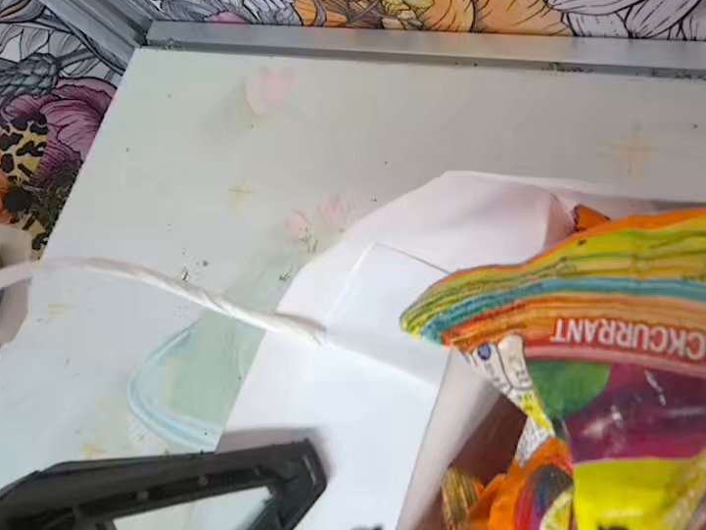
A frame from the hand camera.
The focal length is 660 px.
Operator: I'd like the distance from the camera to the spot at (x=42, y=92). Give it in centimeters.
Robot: 71.5 cm
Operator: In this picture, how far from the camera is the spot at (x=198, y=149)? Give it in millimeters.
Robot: 626 mm
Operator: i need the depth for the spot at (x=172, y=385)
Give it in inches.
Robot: 22.0 in
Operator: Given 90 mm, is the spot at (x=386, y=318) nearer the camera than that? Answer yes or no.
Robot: no
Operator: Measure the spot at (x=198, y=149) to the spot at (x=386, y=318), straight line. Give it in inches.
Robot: 18.0 in
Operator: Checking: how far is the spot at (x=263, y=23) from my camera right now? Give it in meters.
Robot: 0.662 m
